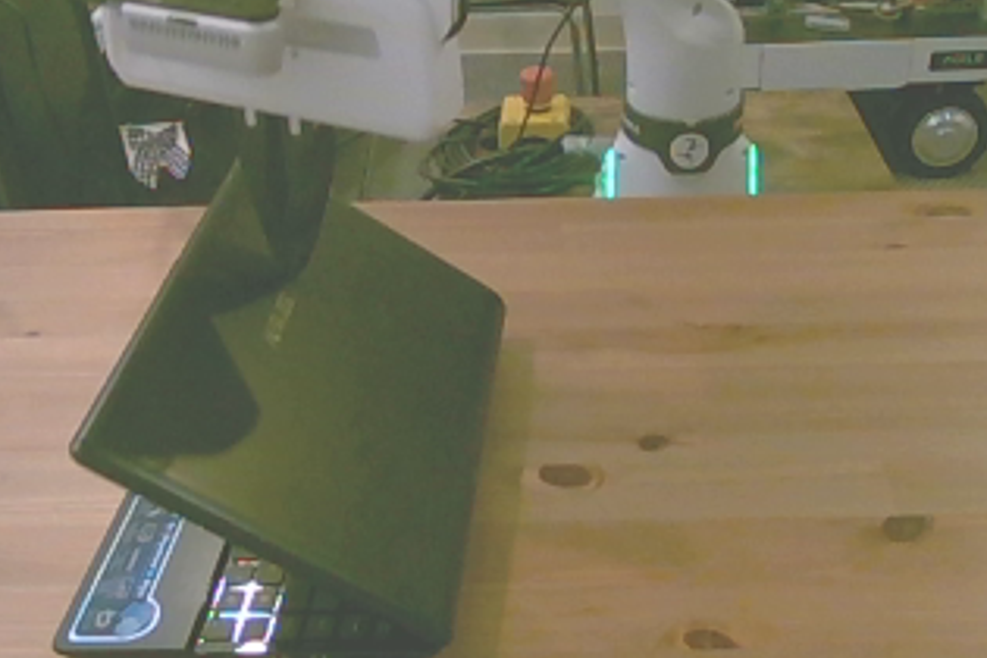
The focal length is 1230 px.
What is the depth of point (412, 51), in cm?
57.5
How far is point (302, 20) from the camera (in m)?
0.597
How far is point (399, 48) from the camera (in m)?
0.578
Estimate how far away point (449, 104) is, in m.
0.596
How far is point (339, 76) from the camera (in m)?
0.599
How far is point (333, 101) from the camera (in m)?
0.607
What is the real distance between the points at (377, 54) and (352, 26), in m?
0.018
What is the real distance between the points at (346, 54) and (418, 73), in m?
0.040
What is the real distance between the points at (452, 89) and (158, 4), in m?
0.164
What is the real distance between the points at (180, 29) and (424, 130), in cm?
14.3
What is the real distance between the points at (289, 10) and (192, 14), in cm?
6.0
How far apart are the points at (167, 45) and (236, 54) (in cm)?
4.3
